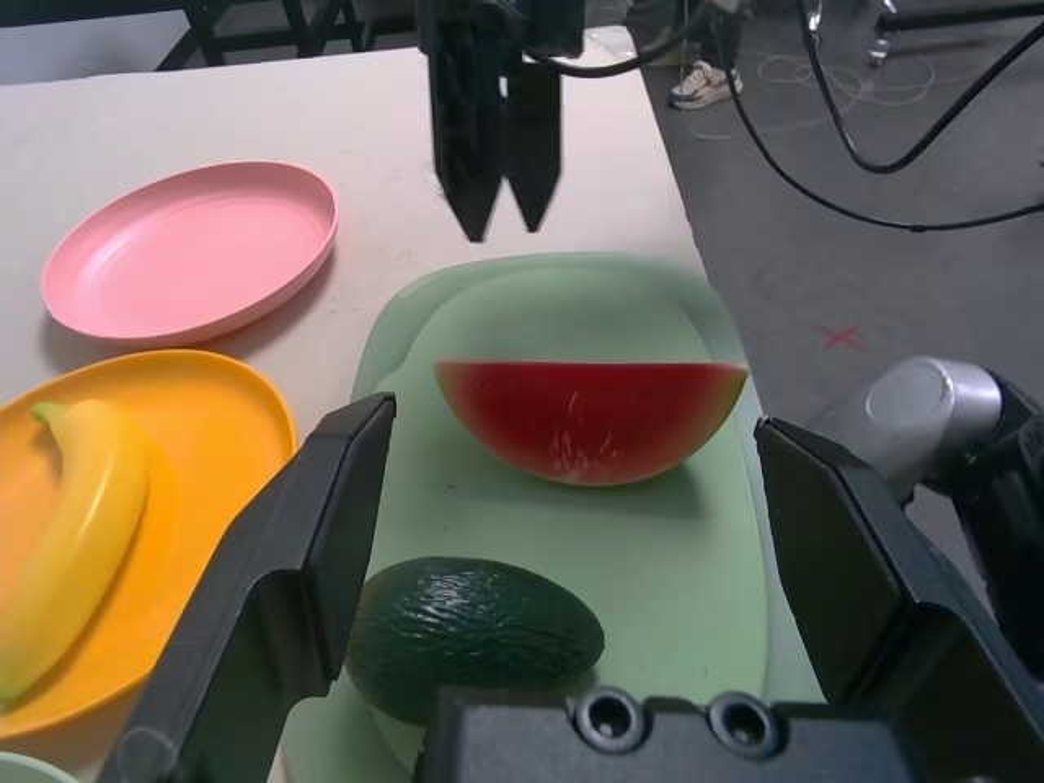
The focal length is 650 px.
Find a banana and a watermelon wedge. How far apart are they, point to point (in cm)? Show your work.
Banana: pixel (67, 575), depth: about 28.1 cm
Watermelon wedge: pixel (592, 424), depth: about 27.7 cm
Difference in the image plane: about 23.9 cm
Depth difference = 28.1 - 27.7 = 0.4 cm
Total distance = sqrt(difference in the image plane^2 + depth difference^2) = sqrt(23.9^2 + 0.4^2) = 23.9 cm
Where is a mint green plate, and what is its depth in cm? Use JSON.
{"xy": [669, 558], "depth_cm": 28.1}
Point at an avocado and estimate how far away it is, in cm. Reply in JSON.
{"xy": [441, 620], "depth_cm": 21.3}
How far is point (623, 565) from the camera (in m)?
0.28
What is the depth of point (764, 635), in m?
0.25
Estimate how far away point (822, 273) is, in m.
1.53
